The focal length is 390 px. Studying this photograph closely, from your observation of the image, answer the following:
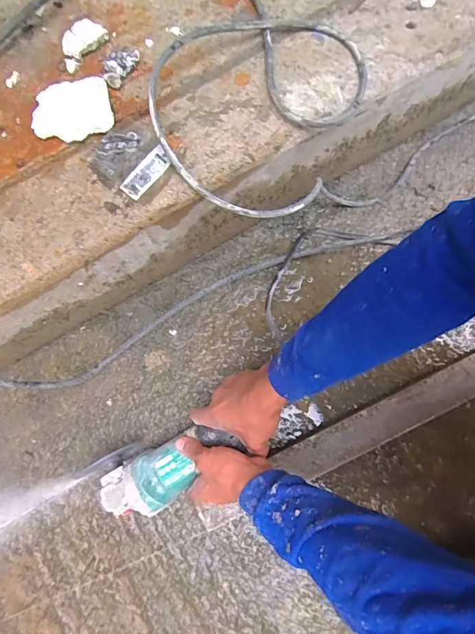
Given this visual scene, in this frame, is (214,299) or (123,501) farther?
(214,299)

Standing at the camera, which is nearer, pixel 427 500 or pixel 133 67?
pixel 133 67

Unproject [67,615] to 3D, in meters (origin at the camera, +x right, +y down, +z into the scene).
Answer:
(-0.229, 0.402, 0.532)

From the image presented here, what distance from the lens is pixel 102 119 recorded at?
440 mm

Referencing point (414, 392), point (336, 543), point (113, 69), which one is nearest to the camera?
point (336, 543)

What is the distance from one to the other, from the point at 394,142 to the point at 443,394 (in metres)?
0.387

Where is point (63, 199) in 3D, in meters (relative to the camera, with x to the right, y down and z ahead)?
(-0.194, -0.130, 0.439)

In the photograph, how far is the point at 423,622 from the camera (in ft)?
0.851

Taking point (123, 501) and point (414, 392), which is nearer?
point (123, 501)

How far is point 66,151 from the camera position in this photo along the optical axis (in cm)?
44.7

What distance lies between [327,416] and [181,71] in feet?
1.587

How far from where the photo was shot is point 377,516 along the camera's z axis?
0.339m

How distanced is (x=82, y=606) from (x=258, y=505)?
0.345 meters

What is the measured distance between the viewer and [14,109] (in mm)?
454

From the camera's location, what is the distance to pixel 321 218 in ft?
2.032

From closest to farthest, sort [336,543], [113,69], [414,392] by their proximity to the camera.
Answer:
[336,543], [113,69], [414,392]

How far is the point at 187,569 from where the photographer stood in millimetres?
538

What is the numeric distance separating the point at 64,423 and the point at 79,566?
0.635ft

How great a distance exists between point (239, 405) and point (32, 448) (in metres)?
0.337

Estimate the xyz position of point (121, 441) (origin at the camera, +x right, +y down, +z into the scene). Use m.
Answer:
(-0.168, 0.180, 0.570)

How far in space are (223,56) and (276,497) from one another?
0.487 meters

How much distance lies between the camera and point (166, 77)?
1.497ft

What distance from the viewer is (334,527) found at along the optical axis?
0.338 metres
